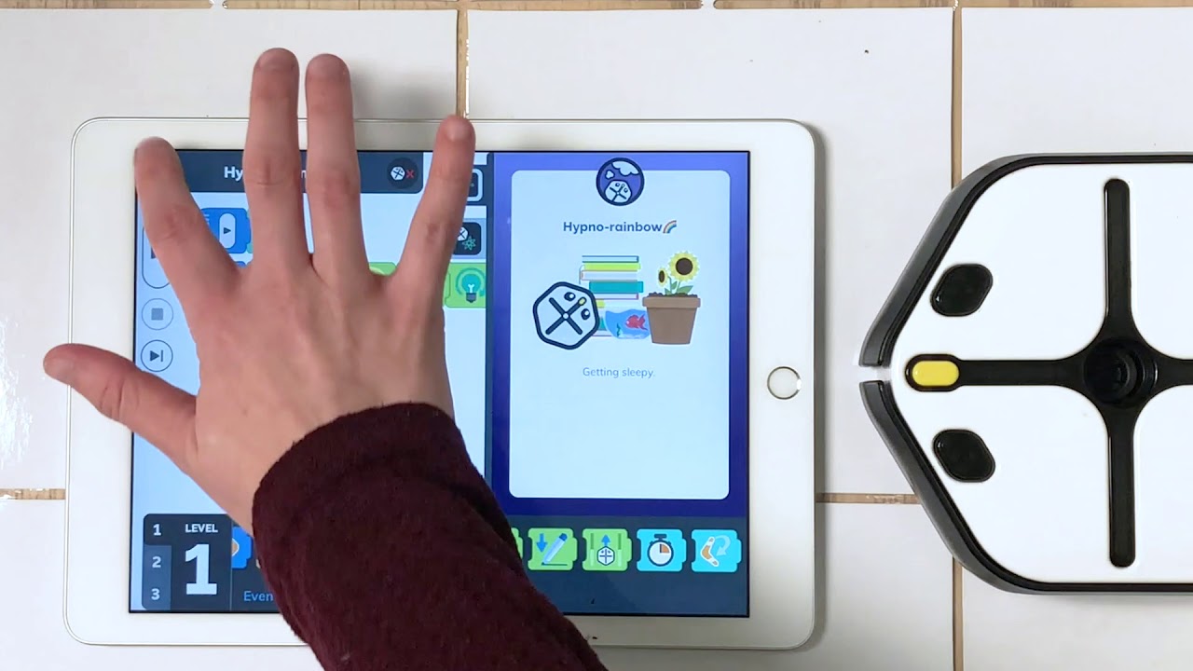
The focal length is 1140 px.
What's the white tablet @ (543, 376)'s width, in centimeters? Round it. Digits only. 17
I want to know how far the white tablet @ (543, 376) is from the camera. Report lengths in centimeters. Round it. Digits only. 37
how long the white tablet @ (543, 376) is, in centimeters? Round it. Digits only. 24
